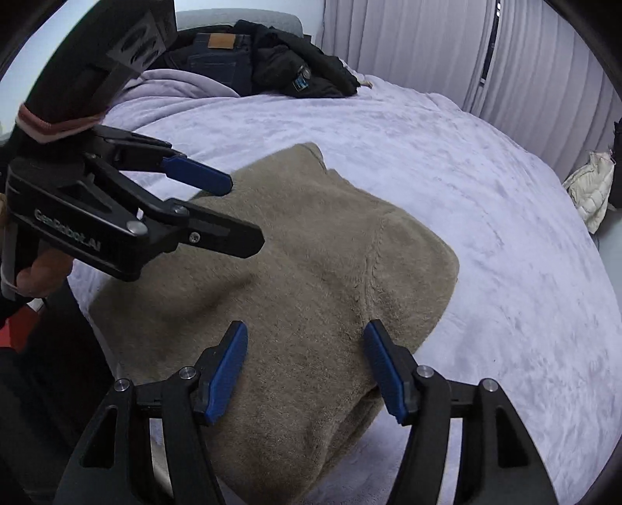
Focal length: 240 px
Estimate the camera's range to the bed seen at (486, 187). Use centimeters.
Close to 35.0cm.

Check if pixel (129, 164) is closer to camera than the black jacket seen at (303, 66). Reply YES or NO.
YES.

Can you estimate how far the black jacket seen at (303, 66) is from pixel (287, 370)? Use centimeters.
My estimate is 78.2cm.

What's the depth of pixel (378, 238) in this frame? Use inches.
About 6.8in from the camera.

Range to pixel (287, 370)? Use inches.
4.7in.

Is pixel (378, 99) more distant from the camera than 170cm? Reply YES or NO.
NO.

